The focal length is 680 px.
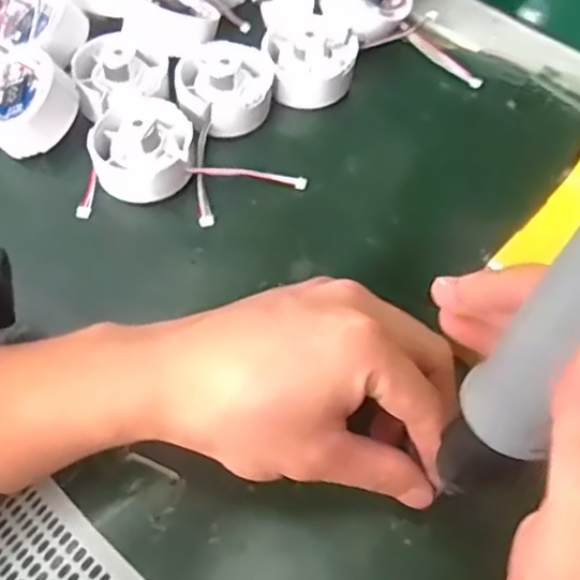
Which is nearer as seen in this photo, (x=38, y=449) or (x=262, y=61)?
(x=38, y=449)

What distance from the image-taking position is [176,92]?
0.38m

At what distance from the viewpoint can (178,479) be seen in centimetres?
28.3

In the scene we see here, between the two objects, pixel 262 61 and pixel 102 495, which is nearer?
pixel 102 495

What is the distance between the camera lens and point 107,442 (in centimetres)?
24.3

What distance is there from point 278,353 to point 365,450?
0.173 ft

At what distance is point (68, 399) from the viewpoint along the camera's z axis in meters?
0.24

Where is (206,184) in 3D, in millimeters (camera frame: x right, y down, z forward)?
(-46, -57, 370)

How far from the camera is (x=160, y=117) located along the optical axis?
36.4 cm

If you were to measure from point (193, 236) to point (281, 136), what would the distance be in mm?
87

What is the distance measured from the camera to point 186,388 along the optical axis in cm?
24.4

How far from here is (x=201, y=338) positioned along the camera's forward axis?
25.4 cm

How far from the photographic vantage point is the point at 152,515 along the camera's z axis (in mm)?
274

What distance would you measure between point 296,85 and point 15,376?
243 millimetres

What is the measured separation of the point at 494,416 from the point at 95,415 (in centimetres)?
13.4

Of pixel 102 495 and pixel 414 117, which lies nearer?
pixel 102 495

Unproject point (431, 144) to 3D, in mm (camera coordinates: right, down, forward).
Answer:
(78, -81, 387)

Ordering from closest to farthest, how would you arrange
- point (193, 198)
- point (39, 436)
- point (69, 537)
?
point (39, 436) < point (69, 537) < point (193, 198)

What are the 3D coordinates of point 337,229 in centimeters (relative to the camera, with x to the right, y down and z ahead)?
(2.4, -3.1, 35.8)

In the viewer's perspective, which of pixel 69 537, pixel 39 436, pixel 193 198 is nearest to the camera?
pixel 39 436

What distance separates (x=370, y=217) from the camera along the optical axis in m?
0.36

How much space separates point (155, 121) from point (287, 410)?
18.6 centimetres

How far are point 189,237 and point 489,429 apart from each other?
19.6 cm
